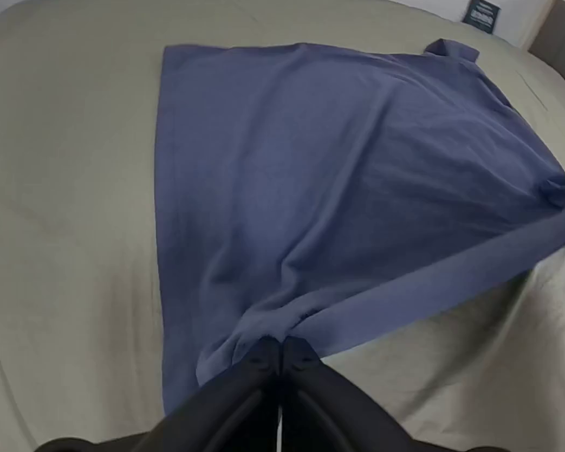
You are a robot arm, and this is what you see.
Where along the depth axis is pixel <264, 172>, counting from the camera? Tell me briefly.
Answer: The camera is separated from pixel <264, 172> by 28.6 centimeters.
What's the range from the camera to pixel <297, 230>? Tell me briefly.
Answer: The scene depth at pixel <297, 230> is 25.7 centimeters.
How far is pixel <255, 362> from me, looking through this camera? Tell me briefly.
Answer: Measured from the camera, pixel <255, 362> is 9.2 centimeters away.
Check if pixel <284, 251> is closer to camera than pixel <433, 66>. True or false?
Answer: True
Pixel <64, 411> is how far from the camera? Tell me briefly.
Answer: The camera sees pixel <64, 411> at a depth of 15.5 centimeters.
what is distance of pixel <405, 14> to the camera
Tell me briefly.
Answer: The distance from the camera to pixel <405, 14> is 69.6 centimeters.
